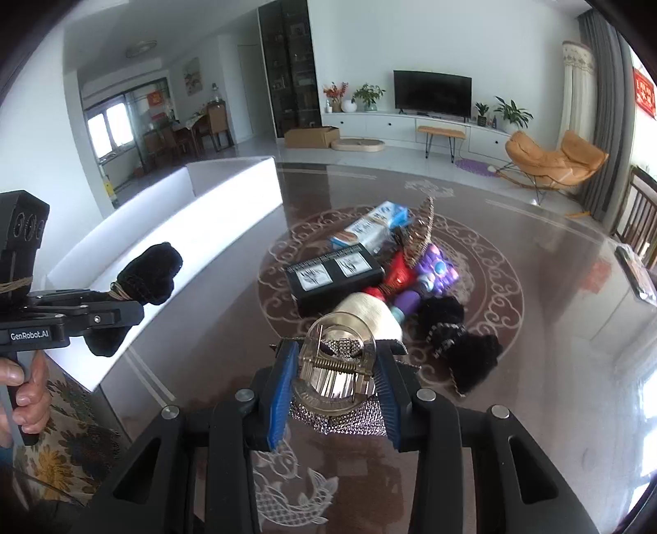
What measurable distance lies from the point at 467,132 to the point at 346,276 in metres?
2.747

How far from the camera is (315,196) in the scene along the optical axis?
0.500 m

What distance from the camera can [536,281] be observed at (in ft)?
0.904

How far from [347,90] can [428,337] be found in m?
3.355

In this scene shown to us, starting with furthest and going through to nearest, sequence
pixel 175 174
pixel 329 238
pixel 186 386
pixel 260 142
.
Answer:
pixel 260 142 > pixel 175 174 > pixel 329 238 > pixel 186 386

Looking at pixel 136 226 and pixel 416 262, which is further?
pixel 136 226

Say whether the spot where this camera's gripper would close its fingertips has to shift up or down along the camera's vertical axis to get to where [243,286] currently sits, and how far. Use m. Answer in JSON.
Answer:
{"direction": "up", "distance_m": 0.033}

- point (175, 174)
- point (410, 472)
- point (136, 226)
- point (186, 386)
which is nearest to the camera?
point (410, 472)

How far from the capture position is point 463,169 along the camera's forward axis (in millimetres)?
1957

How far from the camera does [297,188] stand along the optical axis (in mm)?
547

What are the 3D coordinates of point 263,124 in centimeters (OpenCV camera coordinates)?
(-124.3, -290.9, 385.3)

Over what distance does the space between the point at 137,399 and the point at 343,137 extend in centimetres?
329.1

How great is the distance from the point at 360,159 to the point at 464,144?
1166 millimetres

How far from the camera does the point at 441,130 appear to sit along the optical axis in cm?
206.6

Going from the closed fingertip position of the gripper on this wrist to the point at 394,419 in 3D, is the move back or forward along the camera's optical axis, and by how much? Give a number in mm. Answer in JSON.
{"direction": "back", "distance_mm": 59}

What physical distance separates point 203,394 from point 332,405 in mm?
173

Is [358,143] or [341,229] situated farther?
[358,143]

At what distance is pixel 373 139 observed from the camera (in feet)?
8.646

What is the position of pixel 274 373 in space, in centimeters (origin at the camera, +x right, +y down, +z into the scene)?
(-2.1, 3.2, 8.5)

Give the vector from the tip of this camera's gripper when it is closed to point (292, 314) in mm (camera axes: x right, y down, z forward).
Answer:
(-45, -2, 149)

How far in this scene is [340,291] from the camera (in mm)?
271

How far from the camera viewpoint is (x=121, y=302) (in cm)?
13.7

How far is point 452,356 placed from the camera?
0.648ft

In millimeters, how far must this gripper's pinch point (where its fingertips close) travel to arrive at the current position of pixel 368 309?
88

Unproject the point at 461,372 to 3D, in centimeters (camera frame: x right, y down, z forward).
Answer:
(11.2, 7.7, 18.8)

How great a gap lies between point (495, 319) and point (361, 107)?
3176 mm

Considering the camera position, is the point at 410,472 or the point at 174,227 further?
the point at 174,227
